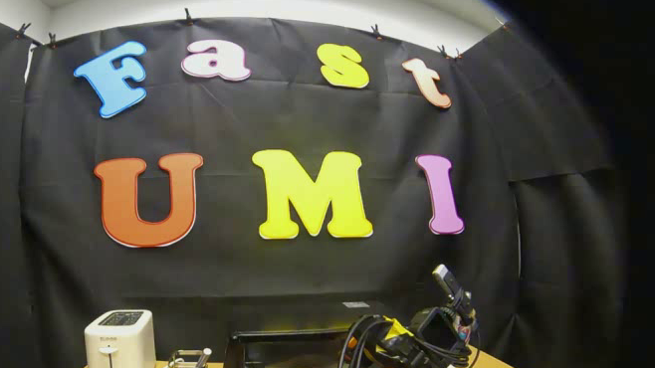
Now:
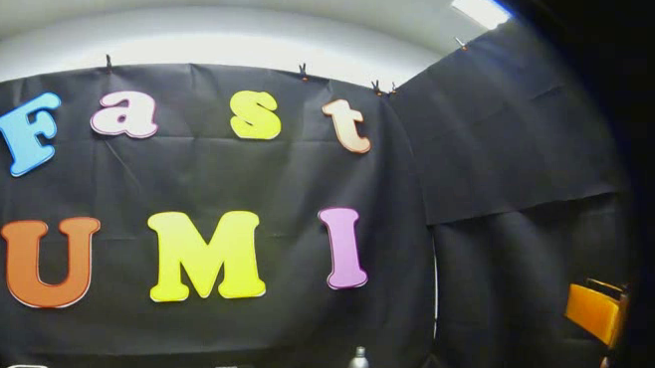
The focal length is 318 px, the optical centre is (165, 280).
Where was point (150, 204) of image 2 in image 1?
[253, 142]
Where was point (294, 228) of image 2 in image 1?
[394, 172]
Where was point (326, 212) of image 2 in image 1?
[422, 158]
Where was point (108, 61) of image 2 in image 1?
[187, 14]
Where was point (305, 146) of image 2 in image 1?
[393, 97]
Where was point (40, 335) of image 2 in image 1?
[138, 278]
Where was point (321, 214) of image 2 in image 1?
[418, 159]
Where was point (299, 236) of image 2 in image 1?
[399, 180]
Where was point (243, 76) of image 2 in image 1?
[323, 31]
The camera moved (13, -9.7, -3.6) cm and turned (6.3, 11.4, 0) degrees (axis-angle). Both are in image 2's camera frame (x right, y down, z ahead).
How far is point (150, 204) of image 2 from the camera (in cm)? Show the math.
Same point in image 1: (253, 142)
Lens distortion: too large to triangulate
Estimated depth: about 93.7 cm
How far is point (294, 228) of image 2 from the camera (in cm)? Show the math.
Same point in image 1: (394, 172)
Lens distortion: too large to triangulate
Estimated depth: about 92.1 cm
